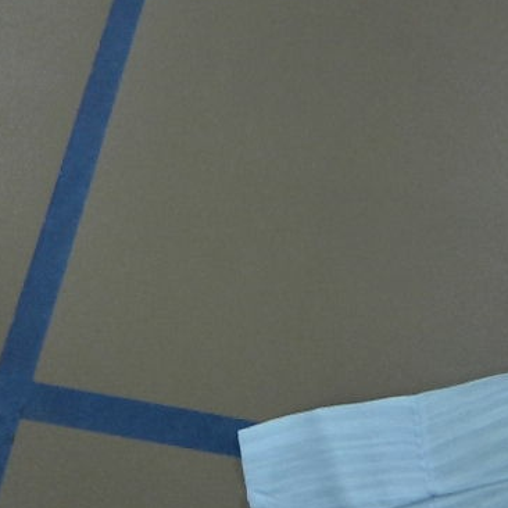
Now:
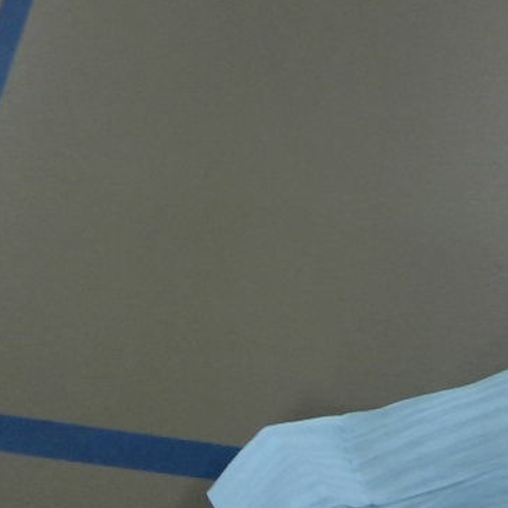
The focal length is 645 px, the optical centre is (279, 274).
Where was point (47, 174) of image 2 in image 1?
[172, 152]
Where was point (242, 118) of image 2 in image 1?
[368, 97]
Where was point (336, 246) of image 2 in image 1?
[469, 233]
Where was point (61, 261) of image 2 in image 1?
[188, 243]
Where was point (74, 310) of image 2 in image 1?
[202, 293]
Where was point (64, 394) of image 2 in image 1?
[194, 380]
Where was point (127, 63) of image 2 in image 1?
[248, 39]
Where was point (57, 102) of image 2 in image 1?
[180, 78]
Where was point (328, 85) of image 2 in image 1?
[456, 63]
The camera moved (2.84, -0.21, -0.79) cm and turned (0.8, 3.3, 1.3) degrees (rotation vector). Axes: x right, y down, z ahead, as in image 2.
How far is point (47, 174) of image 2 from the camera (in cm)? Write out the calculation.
In image 1: (172, 152)
Lens distortion: small
Without the rotation = (172, 152) rotated by (-0.8, -3.3, -1.3) degrees = (131, 163)
Shift in x = 131 − 47 = 84 px
Pixels from centre = 131 − 279 = -148 px
Depth = (focal length × move right − pixels from centre × move ahead) ÷ shift = (645 × 2.84 − (-148) × (-0.79)) ÷ 84 = (1831.8 − 116.92) ÷ 84 = 1714.88 ÷ 84 = 20.4 cm
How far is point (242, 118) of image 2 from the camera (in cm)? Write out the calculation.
In image 1: (368, 97)
Lens distortion: small
Without the rotation = (368, 97) rotated by (-0.8, -3.3, -1.3) degrees = (326, 106)
Shift in x = 326 − 242 = 84 px
Pixels from centre = 326 − 279 = 47 px
Depth = (focal length × move right − pixels from centre × move ahead) ÷ shift = (645 × 2.84 − 47 × (-0.79)) ÷ 84 = (1831.8 − (-37.13)) ÷ 84 = 1868.93 ÷ 84 = 22.2 cm
